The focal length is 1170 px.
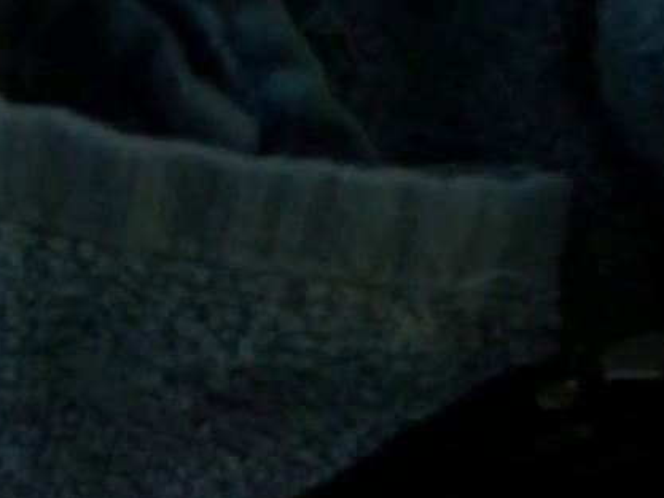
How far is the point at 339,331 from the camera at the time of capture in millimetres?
130

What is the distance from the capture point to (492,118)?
14.4 cm

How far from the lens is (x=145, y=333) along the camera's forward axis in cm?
13.2

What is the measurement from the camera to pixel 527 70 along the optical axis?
141 mm

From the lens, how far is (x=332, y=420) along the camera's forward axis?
5.28 inches

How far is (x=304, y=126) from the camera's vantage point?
0.456 feet

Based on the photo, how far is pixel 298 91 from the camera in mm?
138

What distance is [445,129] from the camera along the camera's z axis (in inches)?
5.75

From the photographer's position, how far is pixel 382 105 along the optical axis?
0.477 feet
